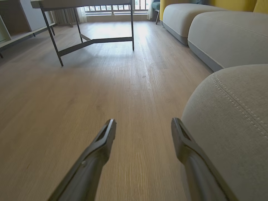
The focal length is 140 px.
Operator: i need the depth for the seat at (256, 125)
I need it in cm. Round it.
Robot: approx. 15cm
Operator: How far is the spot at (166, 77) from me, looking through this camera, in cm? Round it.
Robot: approx. 91cm
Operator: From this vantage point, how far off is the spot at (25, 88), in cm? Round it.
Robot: approx. 92cm
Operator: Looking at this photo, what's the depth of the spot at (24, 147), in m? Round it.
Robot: approx. 0.55m
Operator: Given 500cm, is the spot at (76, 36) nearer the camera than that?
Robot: yes
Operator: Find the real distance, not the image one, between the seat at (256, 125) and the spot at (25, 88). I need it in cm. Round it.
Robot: approx. 115cm
